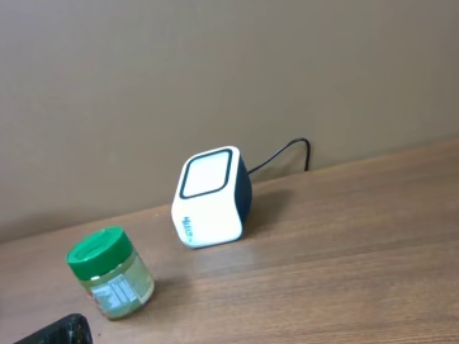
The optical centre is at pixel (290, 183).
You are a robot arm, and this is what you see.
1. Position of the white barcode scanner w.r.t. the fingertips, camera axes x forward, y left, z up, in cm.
(42.8, 9.7, 2.6)
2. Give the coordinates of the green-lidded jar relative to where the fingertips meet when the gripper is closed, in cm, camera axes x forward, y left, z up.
(33.3, 19.1, -5.1)
